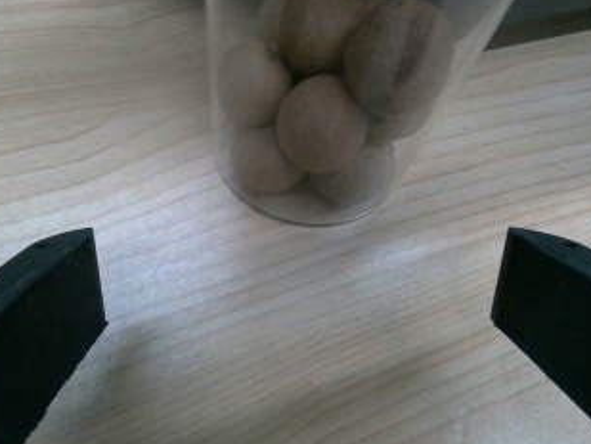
camera to the surface at (157, 29) distance pls

8.8 inches, roughly.

Guess how far the surface at (138, 60) is from the lens.

Somewhere near 8.2 inches.

I wonder if the surface at (555, 184) is further away from the camera than the surface at (517, 420). Reply YES or NO.

YES

Depth to the surface at (285, 224), please.

That's 6.8 inches.

For this image, determine the depth of the surface at (109, 69).

7.9 inches or so.

Now find how far the surface at (138, 60) is from the surface at (486, 199).

Roughly 7.4 inches in a straight line.

If I'm looking through this camera, how far away is the surface at (486, 199)?

I'd estimate 8.2 inches.

